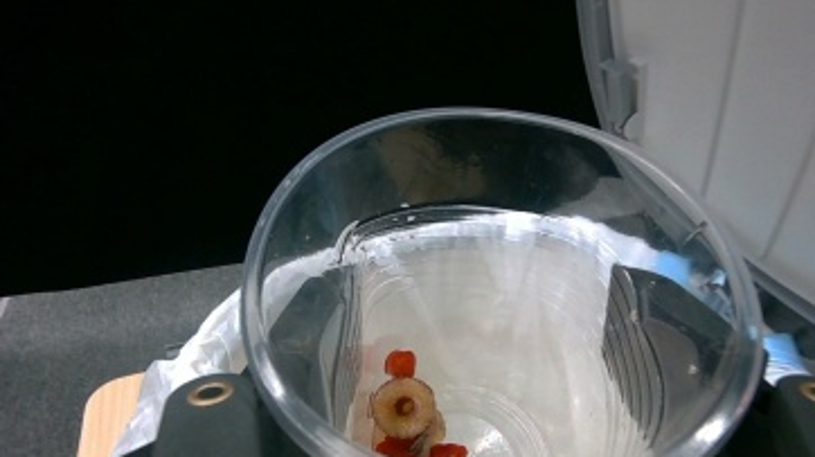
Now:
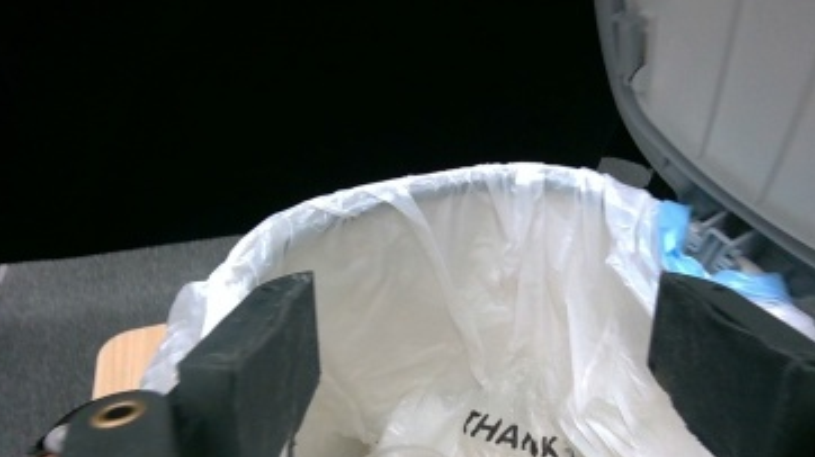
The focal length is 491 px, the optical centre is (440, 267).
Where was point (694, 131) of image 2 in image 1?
[691, 179]
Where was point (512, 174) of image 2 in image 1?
[501, 226]
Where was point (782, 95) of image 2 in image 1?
[782, 151]
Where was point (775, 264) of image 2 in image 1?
[783, 322]
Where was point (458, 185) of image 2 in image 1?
[444, 240]
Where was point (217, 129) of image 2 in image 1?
[213, 162]
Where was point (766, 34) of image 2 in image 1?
[762, 88]
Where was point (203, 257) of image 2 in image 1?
[204, 287]
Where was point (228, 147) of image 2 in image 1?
[225, 180]
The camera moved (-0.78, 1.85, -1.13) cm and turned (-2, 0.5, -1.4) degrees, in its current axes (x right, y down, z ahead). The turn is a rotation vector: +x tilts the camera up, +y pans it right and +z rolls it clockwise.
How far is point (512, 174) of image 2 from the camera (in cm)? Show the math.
Same point in image 1: (501, 226)
Lens distortion: small
Corrected for the turn = (501, 226) rotated by (2, -0.5, 1.4) degrees = (498, 210)
Disparity in y = 210 - 174 = 36 px
Pixels from centre = 210 - 267 = -57 px
Depth = (focal length · move down - pixels from centre · move ahead) / disparity = (491 · 1.85 - (-57) · (-1.13)) / 36 = (908.35 - 64.41) / 36 = 843.94 / 36 = 23.4 cm
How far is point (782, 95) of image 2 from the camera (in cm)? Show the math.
Same point in image 1: (782, 151)
Lens distortion: small
Corrected for the turn = (782, 151) rotated by (2, -0.5, 1.4) degrees = (782, 142)
Disparity in y = 142 - 95 = 47 px
Pixels from centre = 142 - 267 = -125 px
Depth = (focal length · move down - pixels from centre · move ahead) / disparity = (491 · 1.85 - (-125) · (-1.13)) / 47 = (908.35 - 141.25) / 47 = 767.1 / 47 = 16.3 cm
